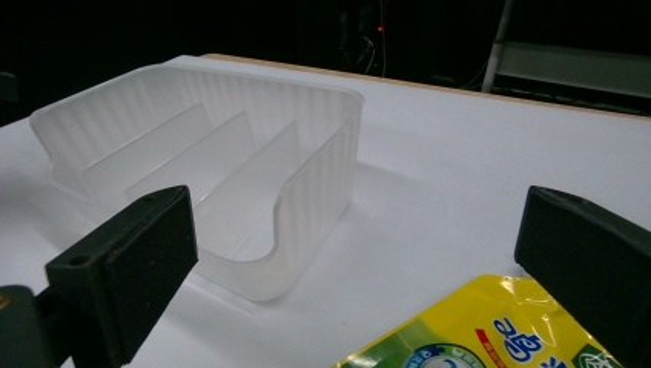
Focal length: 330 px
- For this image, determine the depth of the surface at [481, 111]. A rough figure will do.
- ~16 inches
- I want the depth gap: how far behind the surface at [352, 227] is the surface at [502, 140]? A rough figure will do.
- ~3 inches
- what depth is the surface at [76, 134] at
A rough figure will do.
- ~11 inches
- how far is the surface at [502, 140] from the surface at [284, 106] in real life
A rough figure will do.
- ~9 inches
